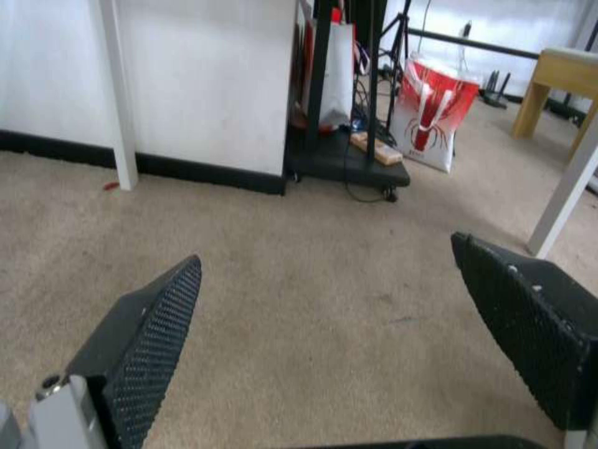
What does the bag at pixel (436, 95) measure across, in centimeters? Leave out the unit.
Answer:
25.4
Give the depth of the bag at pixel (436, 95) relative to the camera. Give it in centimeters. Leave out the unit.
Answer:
117.8
